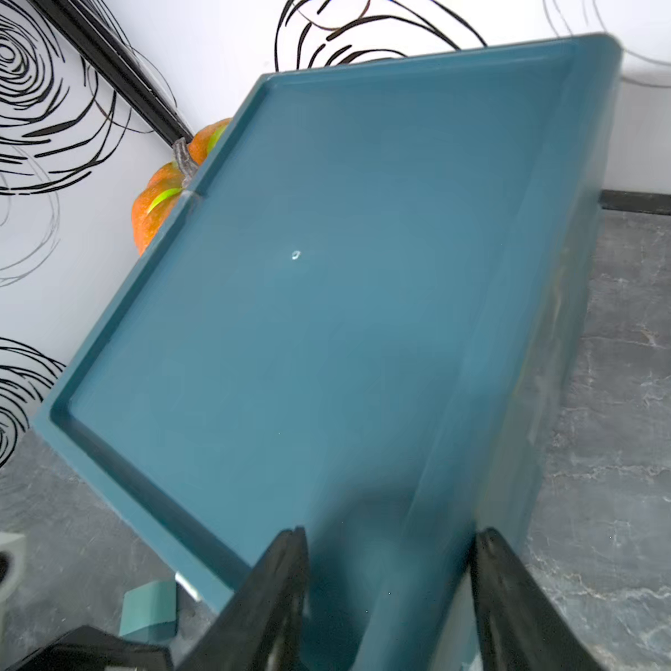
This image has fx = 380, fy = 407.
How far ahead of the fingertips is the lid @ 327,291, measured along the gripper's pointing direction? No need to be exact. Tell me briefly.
64 mm ahead.

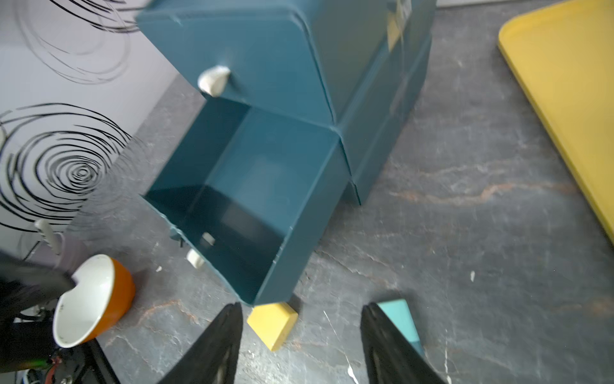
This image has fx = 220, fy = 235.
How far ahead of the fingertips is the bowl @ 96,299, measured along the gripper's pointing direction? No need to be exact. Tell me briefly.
179 mm ahead.

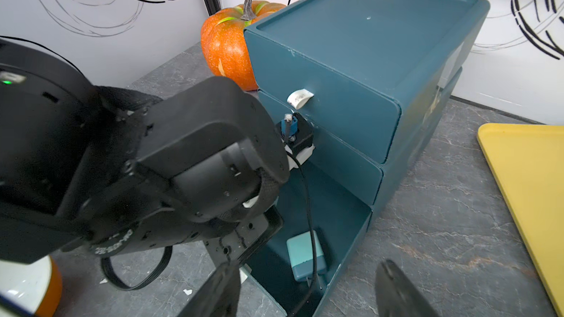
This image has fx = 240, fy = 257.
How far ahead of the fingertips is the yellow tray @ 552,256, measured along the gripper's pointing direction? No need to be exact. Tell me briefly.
148 mm ahead.

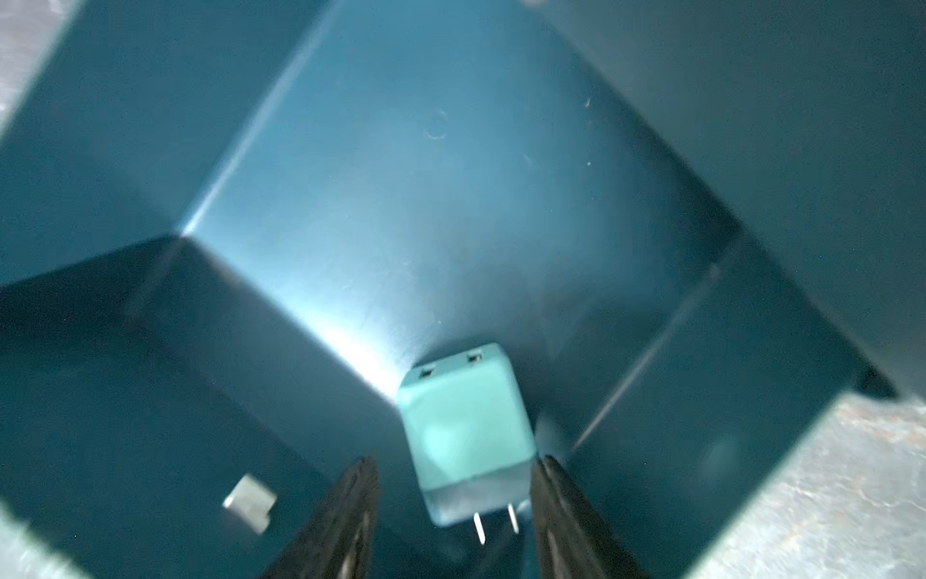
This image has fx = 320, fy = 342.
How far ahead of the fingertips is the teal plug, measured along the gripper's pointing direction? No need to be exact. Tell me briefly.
12 mm ahead.

